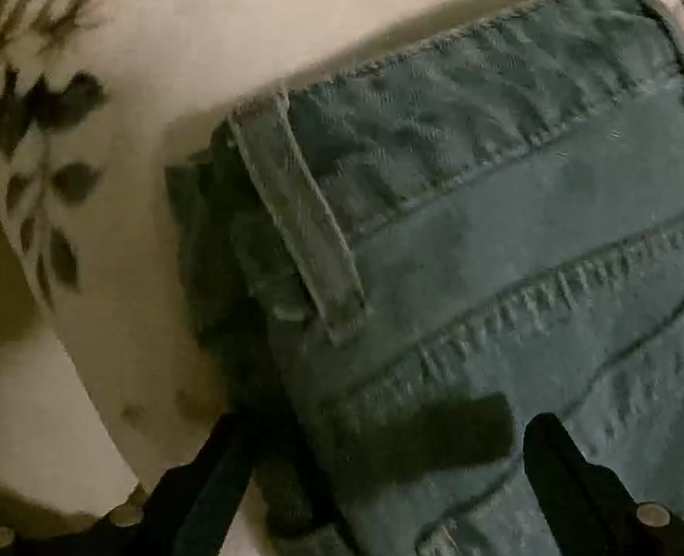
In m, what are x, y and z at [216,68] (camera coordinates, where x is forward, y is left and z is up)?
(0.128, 0.038, 0.062)

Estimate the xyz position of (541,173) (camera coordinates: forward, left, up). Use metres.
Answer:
(0.114, -0.051, 0.028)

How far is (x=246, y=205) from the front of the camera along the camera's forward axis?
0.11 metres

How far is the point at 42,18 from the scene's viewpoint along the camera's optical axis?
123 millimetres

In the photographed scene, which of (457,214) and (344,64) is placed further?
(344,64)

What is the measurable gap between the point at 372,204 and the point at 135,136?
0.08 metres

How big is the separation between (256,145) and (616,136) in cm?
9.7

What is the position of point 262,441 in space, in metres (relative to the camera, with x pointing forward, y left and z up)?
(0.118, 0.021, -0.042)

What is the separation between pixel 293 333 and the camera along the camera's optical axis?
0.355 ft

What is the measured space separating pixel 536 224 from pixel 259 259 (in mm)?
70

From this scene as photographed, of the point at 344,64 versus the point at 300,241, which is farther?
the point at 344,64

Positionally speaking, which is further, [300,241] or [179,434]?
[179,434]

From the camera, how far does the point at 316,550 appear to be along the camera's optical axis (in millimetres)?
117

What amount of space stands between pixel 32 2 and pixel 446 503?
0.701 ft

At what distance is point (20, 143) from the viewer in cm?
12.8

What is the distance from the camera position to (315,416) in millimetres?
112

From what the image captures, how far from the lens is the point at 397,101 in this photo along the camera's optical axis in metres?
0.11

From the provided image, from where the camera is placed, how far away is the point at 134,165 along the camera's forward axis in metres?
0.13

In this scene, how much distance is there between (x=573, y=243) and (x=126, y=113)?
13.4 centimetres

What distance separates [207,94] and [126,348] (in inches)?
3.07

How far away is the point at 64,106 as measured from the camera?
0.13 meters
